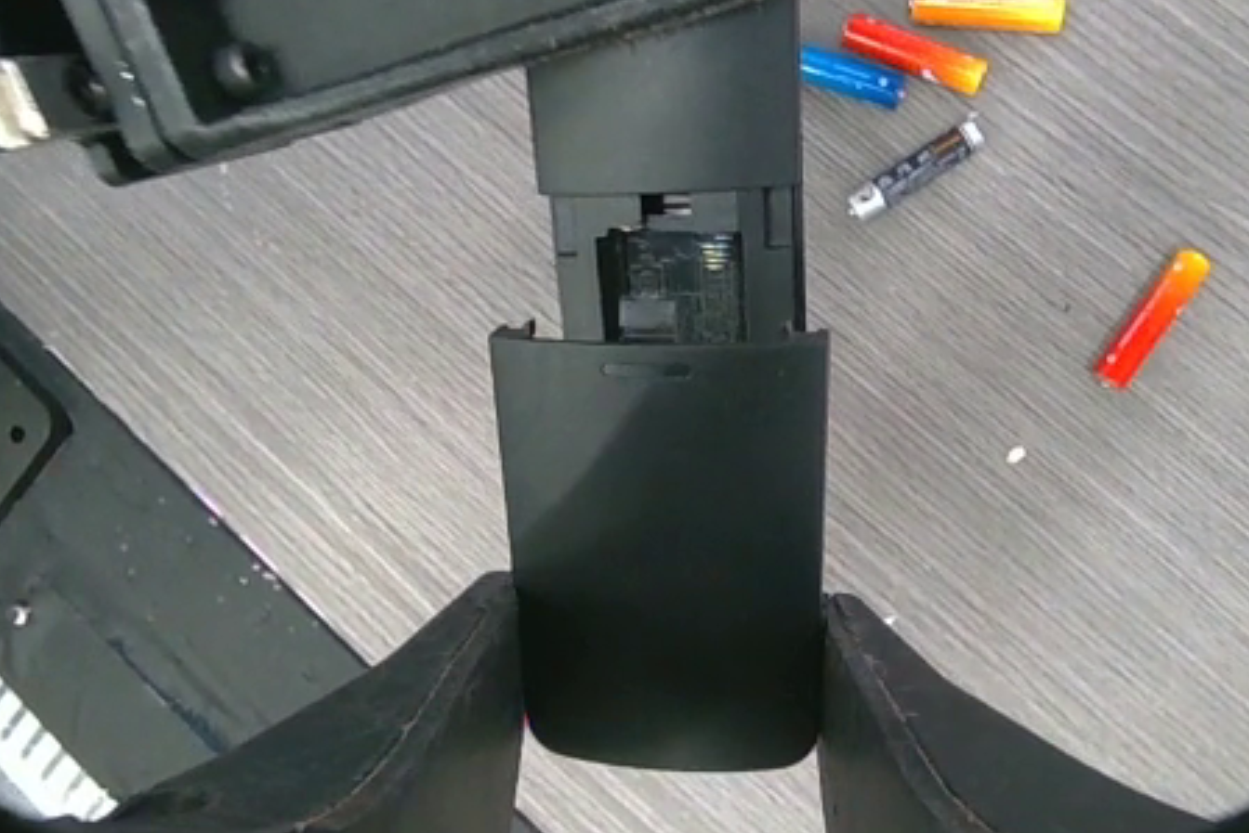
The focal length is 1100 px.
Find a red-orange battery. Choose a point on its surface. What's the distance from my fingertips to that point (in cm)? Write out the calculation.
Where the fingertips would meet: at (669, 607), depth ≈ 14.9 cm
Red-orange battery: at (1183, 274), depth ≈ 30.2 cm
Ahead = object depth - fingertip depth = 30.2 - 14.9 = 15.3 cm
Right of the fingertips ≈ 14.0 cm
Down from the fingertips ≈ -7.4 cm
Total distance = √(ahead² + right² + down²) = √(15.3² + 14.0² + (-7.4)²) = 22.0 cm
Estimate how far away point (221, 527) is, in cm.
37.2
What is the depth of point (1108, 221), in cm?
31.4
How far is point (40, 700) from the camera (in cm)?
38.4
